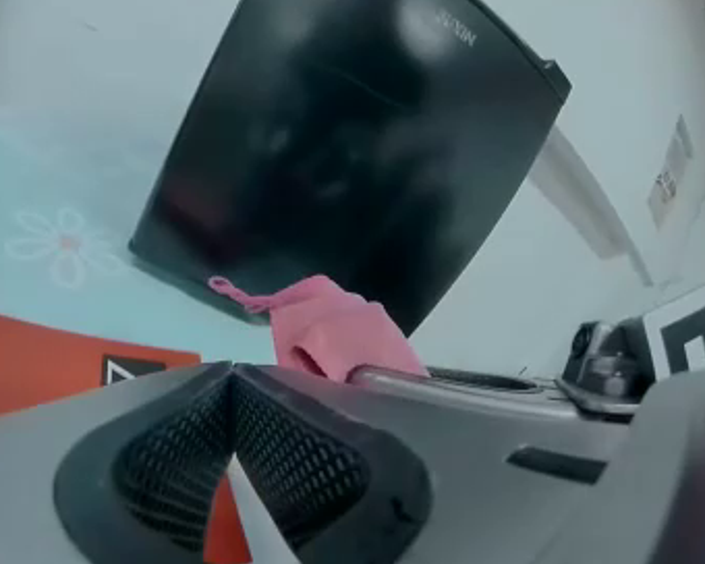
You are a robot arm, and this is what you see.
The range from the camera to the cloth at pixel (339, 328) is 6.5 inches.
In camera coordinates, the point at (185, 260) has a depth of 12.4 inches.
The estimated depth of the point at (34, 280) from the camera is 7.7 inches.
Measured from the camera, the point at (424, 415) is 3.5 inches away.
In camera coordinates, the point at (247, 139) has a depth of 10.6 inches.
